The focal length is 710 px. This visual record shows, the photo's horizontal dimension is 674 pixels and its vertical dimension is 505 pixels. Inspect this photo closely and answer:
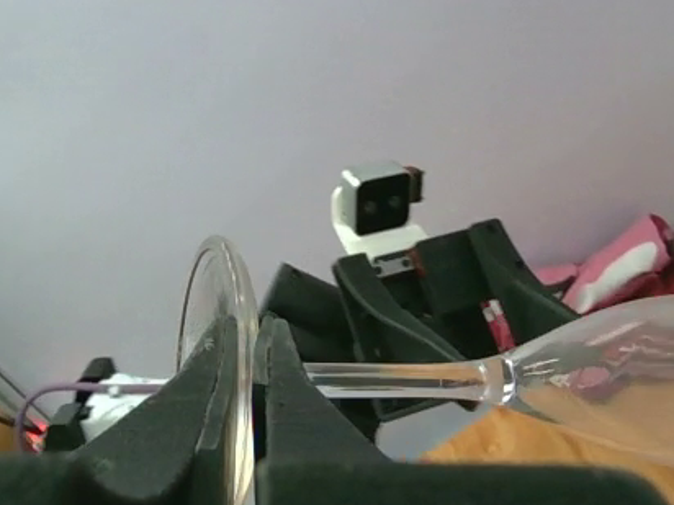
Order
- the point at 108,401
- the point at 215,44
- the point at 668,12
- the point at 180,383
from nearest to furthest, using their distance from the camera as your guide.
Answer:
1. the point at 180,383
2. the point at 108,401
3. the point at 215,44
4. the point at 668,12

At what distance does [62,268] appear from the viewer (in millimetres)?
874

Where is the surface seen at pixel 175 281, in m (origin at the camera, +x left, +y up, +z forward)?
(0.210, -0.038, 0.898)

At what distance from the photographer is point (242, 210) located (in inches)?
34.51

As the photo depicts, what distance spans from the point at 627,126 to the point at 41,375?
82.2cm

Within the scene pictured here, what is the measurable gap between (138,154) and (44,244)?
16.9 cm

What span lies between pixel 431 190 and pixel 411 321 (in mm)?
519

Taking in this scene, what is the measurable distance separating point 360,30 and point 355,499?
832 millimetres

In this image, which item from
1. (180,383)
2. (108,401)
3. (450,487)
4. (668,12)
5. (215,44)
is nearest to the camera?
(450,487)

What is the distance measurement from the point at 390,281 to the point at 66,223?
547mm

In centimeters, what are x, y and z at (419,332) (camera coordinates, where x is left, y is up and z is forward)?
(-4.4, -4.3, 38.9)

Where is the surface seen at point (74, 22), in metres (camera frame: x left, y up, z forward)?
(0.301, 0.264, 0.775)

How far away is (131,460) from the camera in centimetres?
7.3

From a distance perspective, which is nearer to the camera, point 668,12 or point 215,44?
point 215,44

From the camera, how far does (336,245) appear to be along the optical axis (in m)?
0.907

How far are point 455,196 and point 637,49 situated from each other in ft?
0.903

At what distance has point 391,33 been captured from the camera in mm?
824

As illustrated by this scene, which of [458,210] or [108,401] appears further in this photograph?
[458,210]

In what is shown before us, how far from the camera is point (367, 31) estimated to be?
32.30 inches

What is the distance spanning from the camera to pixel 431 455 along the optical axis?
0.949 m

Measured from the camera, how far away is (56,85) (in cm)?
79.7

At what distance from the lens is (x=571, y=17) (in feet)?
2.767

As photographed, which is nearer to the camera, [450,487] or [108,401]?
[450,487]
